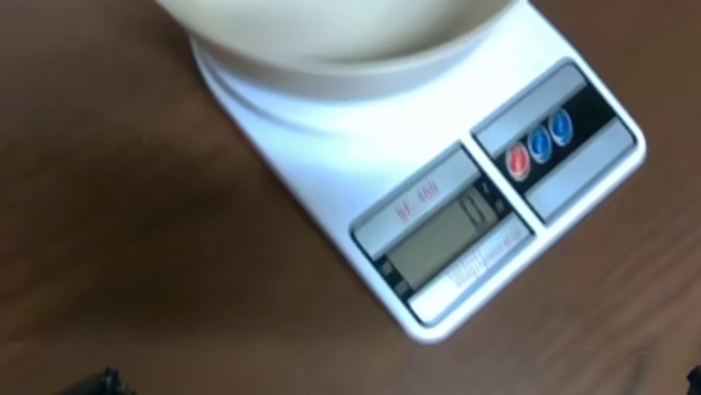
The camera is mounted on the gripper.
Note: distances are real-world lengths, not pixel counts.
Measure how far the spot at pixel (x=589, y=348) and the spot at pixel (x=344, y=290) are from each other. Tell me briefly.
It's about 0.118 meters.

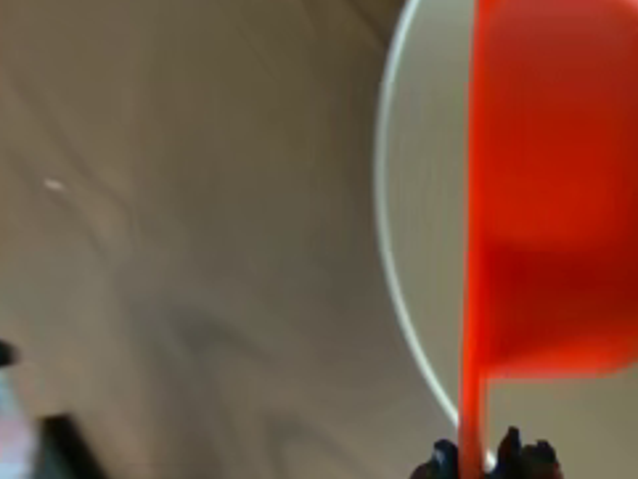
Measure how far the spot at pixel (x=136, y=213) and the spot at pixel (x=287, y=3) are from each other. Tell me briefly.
It's about 0.208 meters.

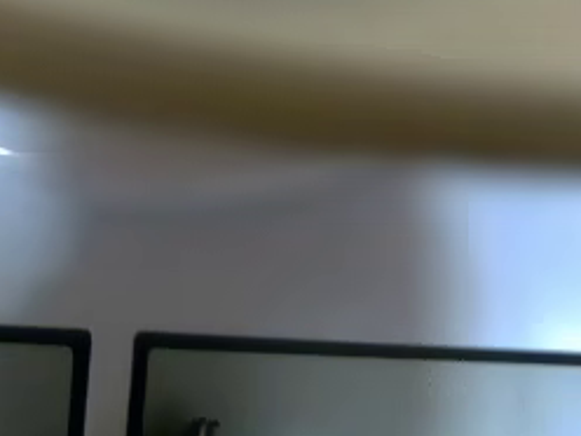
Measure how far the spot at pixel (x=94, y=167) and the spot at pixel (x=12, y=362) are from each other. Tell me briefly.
It's about 0.026 meters.

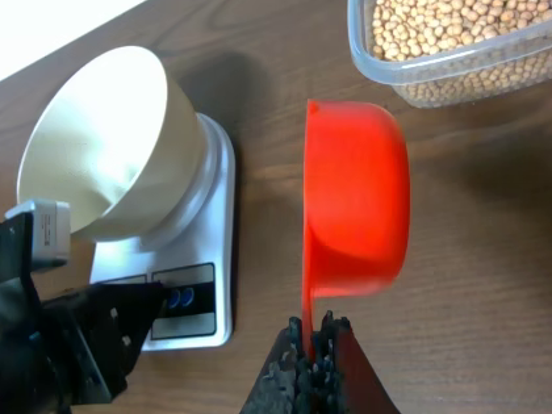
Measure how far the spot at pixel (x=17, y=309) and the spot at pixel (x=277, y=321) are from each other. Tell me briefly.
It's about 0.164 meters.

